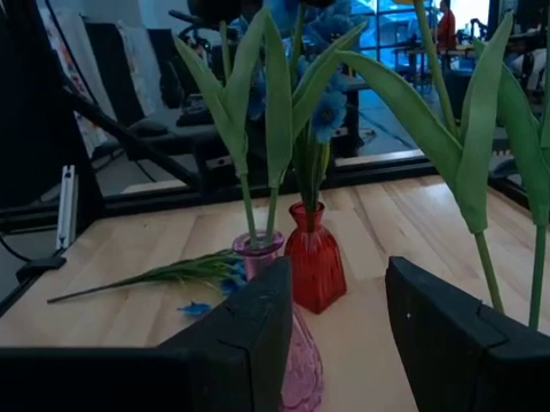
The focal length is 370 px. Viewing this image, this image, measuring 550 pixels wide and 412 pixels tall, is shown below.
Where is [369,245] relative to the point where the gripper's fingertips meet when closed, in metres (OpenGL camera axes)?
(0.110, -0.035, -0.391)

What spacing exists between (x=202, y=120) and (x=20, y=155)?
2806 millimetres

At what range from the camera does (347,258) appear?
1.563ft

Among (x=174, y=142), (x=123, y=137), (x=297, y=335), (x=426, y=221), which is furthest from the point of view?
(x=174, y=142)

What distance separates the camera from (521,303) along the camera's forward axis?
352 millimetres

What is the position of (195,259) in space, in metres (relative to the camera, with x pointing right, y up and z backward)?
(-0.100, -0.068, -0.484)

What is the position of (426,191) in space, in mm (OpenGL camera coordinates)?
(270, 25, -637)

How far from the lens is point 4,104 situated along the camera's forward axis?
10.174 feet

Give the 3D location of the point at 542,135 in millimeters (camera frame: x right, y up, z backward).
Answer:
(131, 34, -169)

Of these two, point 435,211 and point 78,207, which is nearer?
point 435,211

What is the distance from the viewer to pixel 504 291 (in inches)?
14.70

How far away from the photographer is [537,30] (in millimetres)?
3707

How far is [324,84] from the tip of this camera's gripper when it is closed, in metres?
0.15

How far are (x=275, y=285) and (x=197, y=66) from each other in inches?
7.90

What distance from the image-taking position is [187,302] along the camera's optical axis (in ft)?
1.44

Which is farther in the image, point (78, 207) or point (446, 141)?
point (78, 207)

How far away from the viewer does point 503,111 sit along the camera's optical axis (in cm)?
18.5

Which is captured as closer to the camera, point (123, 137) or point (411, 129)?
point (411, 129)

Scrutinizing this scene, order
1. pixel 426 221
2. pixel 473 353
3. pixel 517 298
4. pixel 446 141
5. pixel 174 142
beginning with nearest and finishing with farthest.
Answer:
pixel 473 353 → pixel 446 141 → pixel 517 298 → pixel 426 221 → pixel 174 142

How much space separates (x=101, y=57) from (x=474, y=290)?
16.809 ft

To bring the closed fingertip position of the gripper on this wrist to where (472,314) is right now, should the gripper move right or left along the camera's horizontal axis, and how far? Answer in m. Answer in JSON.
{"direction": "right", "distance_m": 0.017}

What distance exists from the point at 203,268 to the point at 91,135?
1.302 ft

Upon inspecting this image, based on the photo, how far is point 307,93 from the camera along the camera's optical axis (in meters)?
0.22

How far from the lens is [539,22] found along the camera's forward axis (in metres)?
3.68

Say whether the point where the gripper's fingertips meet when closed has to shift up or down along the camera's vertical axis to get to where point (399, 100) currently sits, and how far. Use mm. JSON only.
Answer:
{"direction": "up", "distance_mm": 72}

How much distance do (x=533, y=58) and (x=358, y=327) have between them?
15.880 feet

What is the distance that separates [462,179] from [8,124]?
147.56 inches
